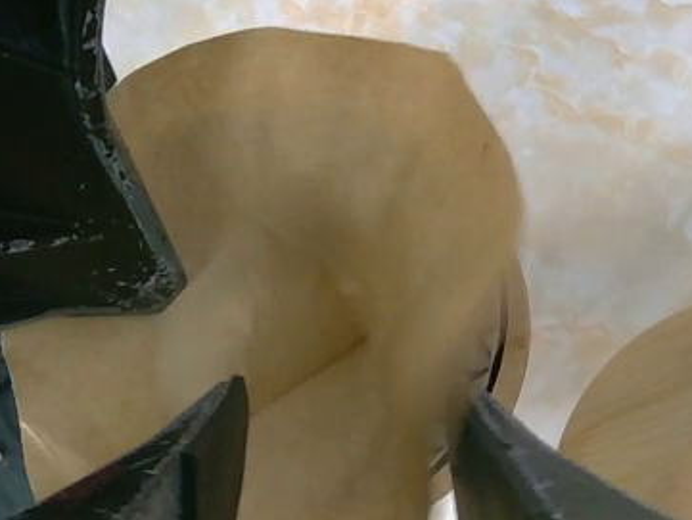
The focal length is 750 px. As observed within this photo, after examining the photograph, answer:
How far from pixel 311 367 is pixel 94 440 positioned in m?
0.048

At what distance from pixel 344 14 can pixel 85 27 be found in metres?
0.312

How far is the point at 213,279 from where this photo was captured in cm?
16.8

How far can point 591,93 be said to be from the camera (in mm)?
344

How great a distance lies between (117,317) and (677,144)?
26.4cm

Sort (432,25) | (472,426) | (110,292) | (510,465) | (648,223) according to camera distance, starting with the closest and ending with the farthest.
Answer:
(510,465)
(472,426)
(110,292)
(648,223)
(432,25)

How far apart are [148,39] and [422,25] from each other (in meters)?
0.156

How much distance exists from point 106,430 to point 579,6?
0.292 metres

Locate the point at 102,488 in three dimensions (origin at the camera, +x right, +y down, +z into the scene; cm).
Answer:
(-2.9, 2.7, 9.0)

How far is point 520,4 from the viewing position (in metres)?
0.359

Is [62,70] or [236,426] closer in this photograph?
[62,70]

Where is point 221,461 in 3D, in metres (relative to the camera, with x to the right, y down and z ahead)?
(-0.019, 0.032, 0.117)

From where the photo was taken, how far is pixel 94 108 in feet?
0.351

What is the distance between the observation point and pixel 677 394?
189 millimetres

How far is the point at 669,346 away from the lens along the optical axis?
0.628 ft

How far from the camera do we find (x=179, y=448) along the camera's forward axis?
10.3 centimetres

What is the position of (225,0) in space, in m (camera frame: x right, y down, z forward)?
(-0.065, -0.139, 0.411)

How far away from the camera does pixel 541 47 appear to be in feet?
1.162

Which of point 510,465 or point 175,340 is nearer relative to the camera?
point 510,465

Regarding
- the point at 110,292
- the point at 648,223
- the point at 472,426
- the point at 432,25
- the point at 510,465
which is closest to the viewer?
the point at 510,465

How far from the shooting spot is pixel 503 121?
356mm

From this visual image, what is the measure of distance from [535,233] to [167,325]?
0.722 feet
